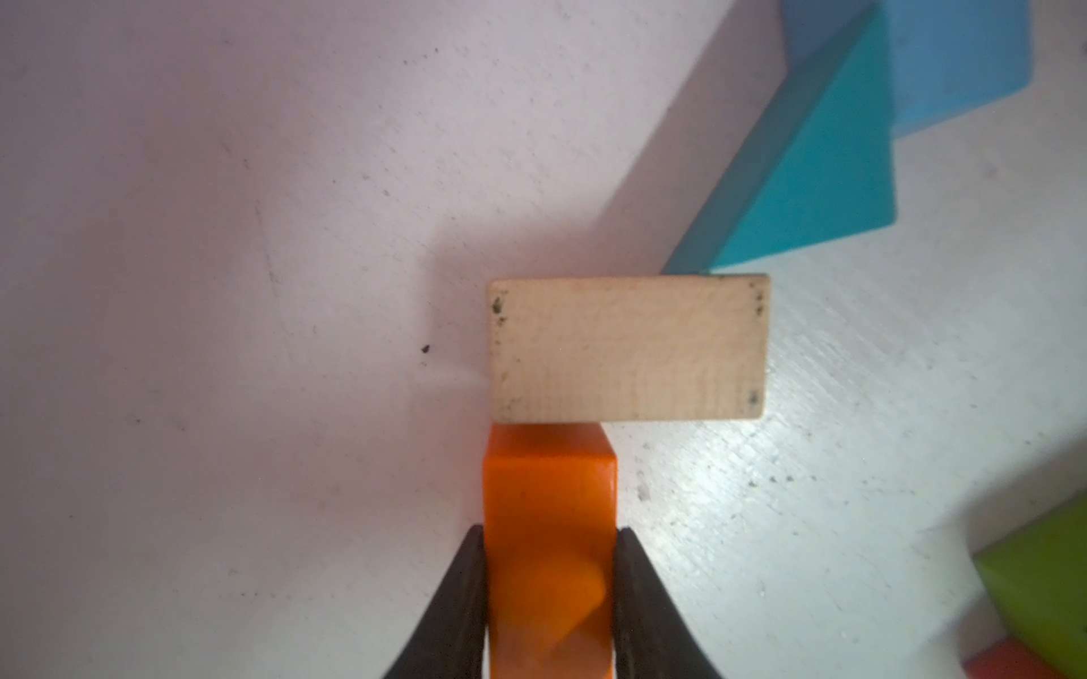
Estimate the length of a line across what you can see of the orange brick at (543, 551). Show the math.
Actual size ≈ 2.8 cm
Edges: (486, 551), (612, 551)
Size in pixels = 612 − 486 = 126 px
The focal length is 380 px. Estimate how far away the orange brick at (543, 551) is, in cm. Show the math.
Distance from the camera = focal length × actual size / size in pixels = 380 × 2.8 / 126 = 8.4 cm
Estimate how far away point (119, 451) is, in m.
0.112
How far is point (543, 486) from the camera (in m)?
0.081
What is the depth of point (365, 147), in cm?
9.9
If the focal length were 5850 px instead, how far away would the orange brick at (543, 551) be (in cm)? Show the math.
Distance from the camera = focal length × actual size / size in pixels = 5850 × 2.8 / 126 = 130.0 cm
